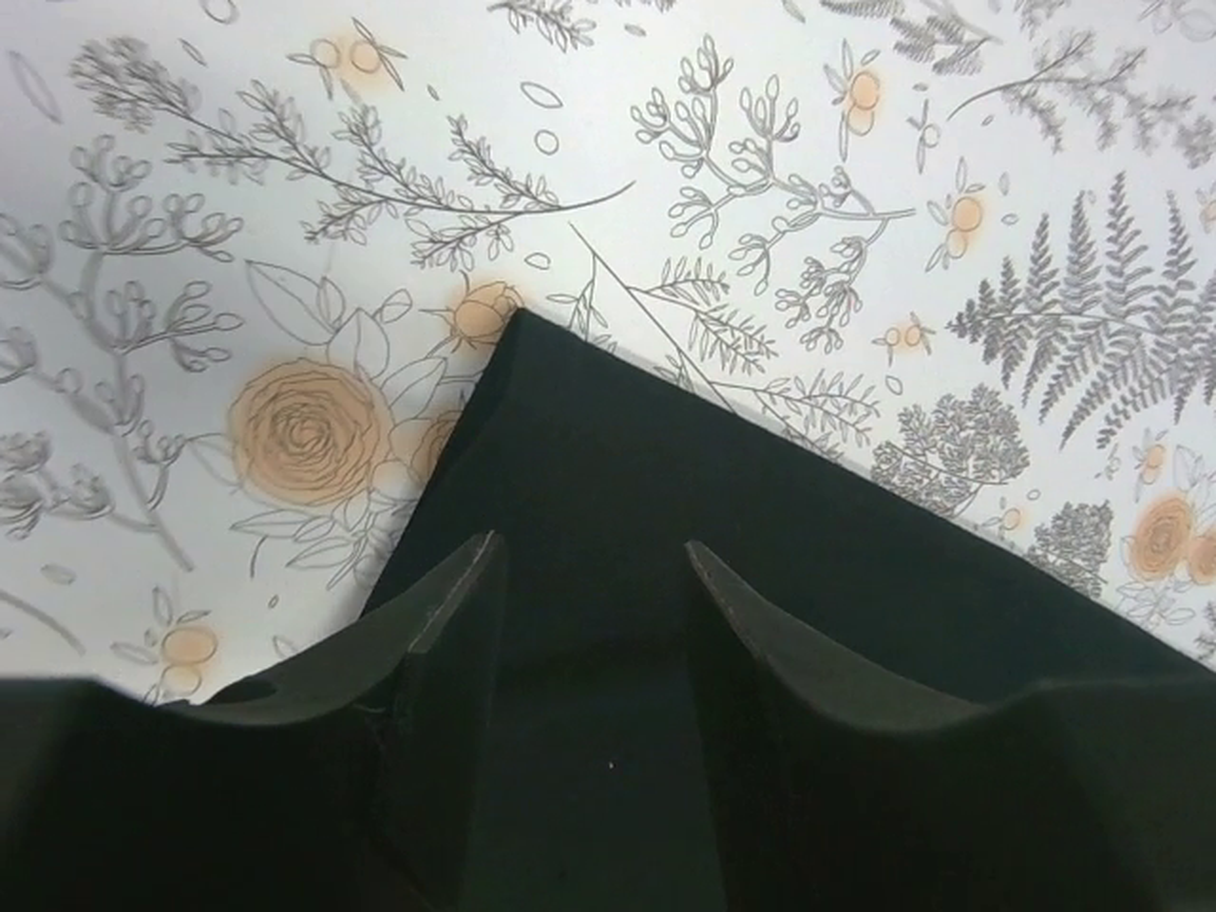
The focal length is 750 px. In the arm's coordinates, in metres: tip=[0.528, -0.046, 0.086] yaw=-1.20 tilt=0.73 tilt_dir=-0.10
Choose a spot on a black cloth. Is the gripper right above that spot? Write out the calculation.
Black cloth: pixel (601, 466)
Going straight down, the gripper lands at: (501, 475)
Offset right in the image ≈ 0.029 m
Offset up in the image ≈ 0.000 m
Image right, in the arm's axes = (cos(yaw), sin(yaw)) = (cos(-1.20), sin(-1.20)) = (0.362, -0.932)
Image up, in the arm's axes = (-sin(yaw), cos(yaw)) = (0.932, 0.362)
Move = offset right × image right + offset up × image up = 0.029 × (0.362, -0.932) + 0.000 × (0.932, 0.362) = (0.010, -0.027) m
Goal = tip + move = (0.528, -0.046) + (0.010, -0.027) = (0.538, -0.073) m
Distance to move = √(0.010² + (-0.027)²) = 0.029 m
Lined up (within 0.02 m)? 0.029 ≥ 0.02, so no
